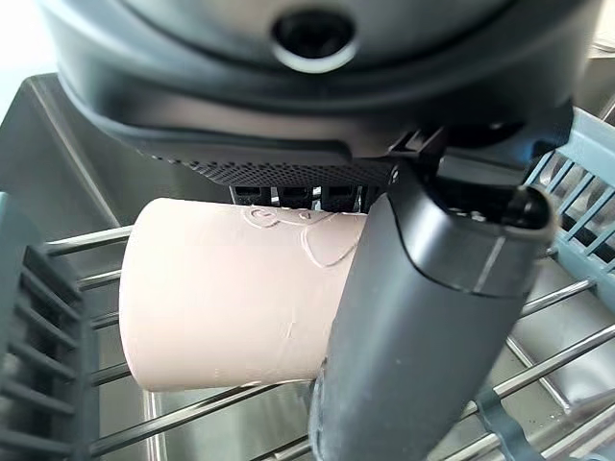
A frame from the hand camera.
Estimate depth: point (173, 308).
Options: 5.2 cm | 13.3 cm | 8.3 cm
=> 8.3 cm
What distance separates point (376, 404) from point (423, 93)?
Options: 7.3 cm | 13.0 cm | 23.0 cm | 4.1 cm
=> 7.3 cm
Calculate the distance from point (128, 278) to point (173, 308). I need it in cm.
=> 1.6 cm
